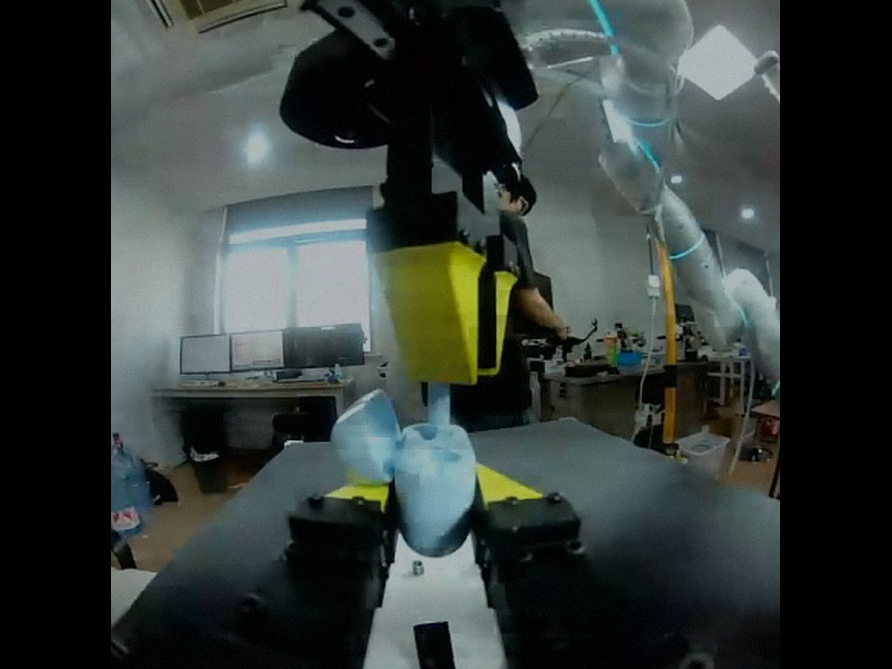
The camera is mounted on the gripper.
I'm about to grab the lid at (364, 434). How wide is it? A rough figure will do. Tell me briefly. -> 0.02 m or so.
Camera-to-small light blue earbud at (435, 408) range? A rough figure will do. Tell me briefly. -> Roughly 0.10 m from the viewpoint.
